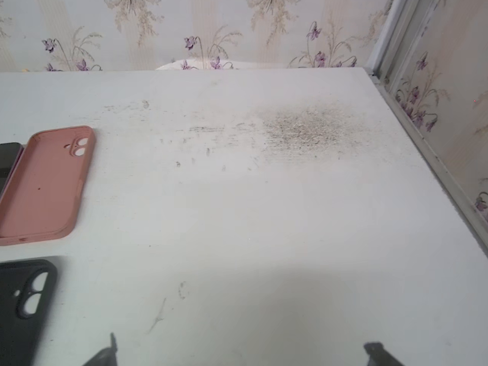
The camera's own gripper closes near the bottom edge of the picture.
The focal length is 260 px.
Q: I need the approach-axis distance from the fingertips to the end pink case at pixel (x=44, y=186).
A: 19.8 centimeters
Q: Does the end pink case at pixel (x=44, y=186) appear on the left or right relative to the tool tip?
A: Left
